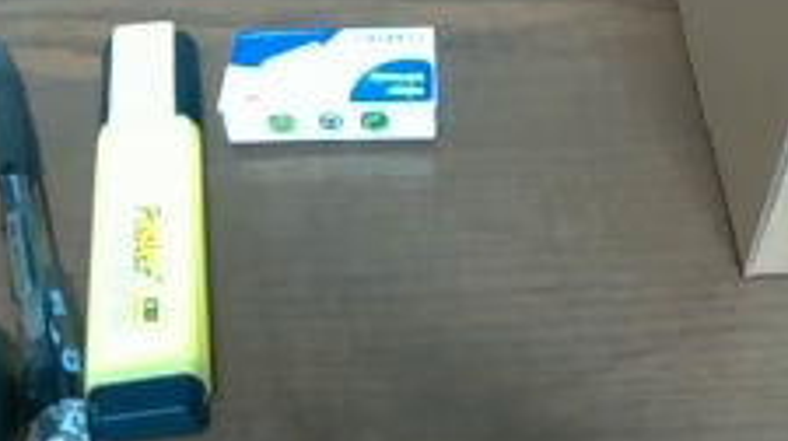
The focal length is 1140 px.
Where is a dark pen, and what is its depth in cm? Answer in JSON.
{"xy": [5, 120], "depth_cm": 28.3}
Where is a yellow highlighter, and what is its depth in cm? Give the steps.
Location: (145, 239)
Endpoints: (92, 231), (204, 231)
Size in the image = 204 - 92 = 112 px
Real size ~ 2.5 cm
Distance from the camera = focal length * real size / size in the image = 1140 * 2.5 / 112 = 25.4 cm
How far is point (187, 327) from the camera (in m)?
0.237
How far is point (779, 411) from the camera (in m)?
0.237
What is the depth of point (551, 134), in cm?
28.7
